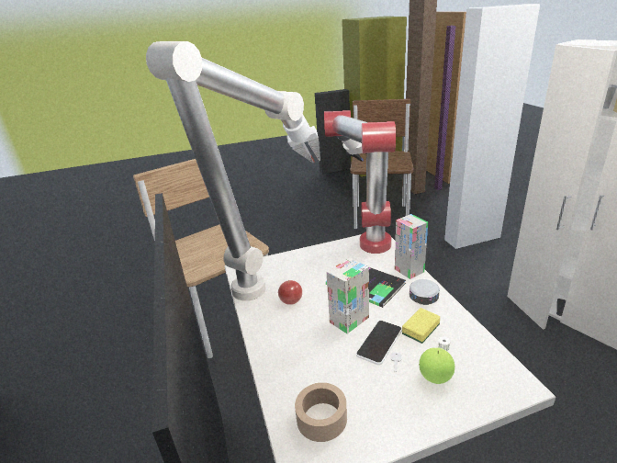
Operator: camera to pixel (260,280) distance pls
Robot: 128.3 cm from the camera.
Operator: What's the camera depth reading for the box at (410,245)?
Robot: Around 122.8 cm.
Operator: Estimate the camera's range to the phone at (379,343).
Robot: Looks like 104.7 cm.
